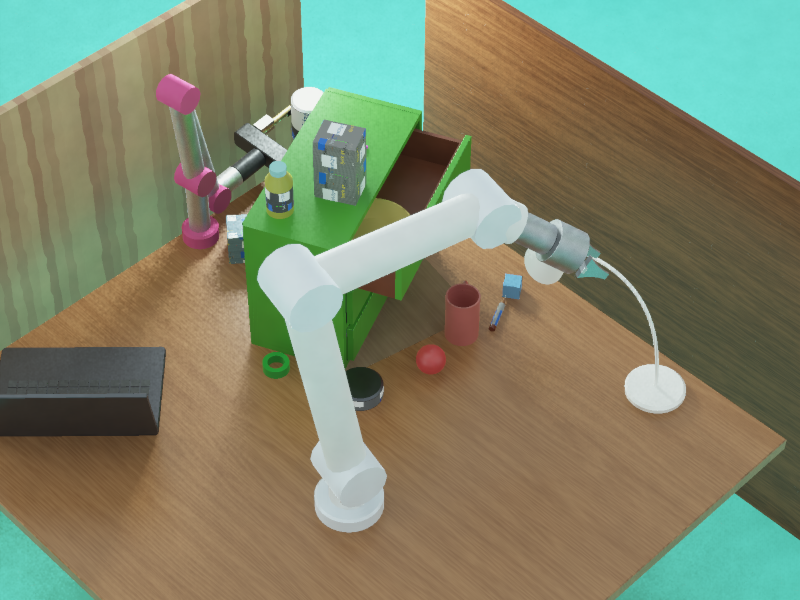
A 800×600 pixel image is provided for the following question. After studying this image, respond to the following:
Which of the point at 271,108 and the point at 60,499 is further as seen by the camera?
the point at 271,108

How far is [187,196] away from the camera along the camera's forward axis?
3803 millimetres

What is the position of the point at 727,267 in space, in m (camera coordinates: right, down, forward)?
(0.648, -0.064, 3.844)

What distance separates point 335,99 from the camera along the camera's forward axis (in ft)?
12.19

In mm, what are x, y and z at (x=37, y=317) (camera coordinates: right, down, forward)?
(-732, 35, 3926)

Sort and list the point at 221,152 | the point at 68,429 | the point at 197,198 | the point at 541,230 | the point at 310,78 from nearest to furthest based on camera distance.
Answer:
1. the point at 541,230
2. the point at 68,429
3. the point at 197,198
4. the point at 221,152
5. the point at 310,78

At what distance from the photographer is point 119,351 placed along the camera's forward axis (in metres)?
3.68

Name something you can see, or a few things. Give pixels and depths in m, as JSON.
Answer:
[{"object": "can", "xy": [365, 387], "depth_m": 3.588}, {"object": "laptop", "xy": [81, 379], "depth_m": 3.628}]

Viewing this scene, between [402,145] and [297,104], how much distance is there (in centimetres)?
42.8

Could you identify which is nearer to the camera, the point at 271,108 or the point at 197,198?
the point at 197,198

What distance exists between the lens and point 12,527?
4.16m

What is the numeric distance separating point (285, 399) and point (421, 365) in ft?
0.86

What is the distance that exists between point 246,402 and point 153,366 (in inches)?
7.66

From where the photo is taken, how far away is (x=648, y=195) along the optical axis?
390.8 centimetres

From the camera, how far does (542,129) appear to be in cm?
405.1

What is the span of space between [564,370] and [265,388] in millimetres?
563

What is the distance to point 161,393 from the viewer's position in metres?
3.61

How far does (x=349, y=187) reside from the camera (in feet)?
11.43
